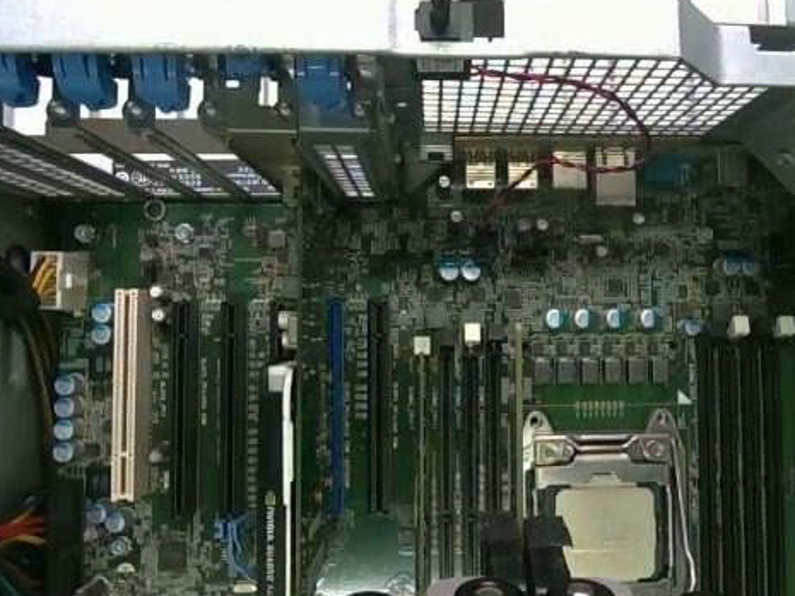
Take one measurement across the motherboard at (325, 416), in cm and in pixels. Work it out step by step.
True size ≈ 31.3 cm
Endpoints: (69, 445), (791, 364)
Apparent size = sqrt((791 - 69)^2 + (445 - 364)^2) = 727 px
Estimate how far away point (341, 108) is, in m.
0.184
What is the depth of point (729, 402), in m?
0.298
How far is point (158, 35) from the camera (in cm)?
14.4
